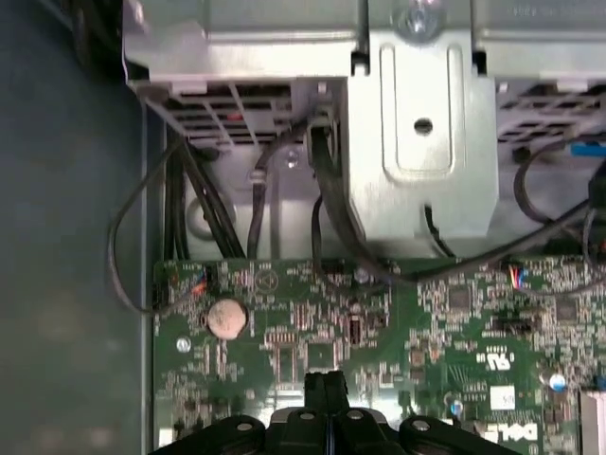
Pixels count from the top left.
Can you measure the round silvery coin battery located at [227, 317] to the green motherboard located at [454, 322]? Tell me briefly.
Answer: Close to 4.8 in.
Could you tell me the width of the round silvery coin battery located at [227, 317]? Tell me briefly.
Answer: roughly 0.8 in
Estimate the distance from the camera to the folded sheet-metal drive cage located at [421, 141]. Answer in a sentence.
Answer: Its depth is about 4.8 in.
In this picture, how far from the camera is the green motherboard located at [454, 322]? Tell me briefly.
Answer: 7.9 in or so.
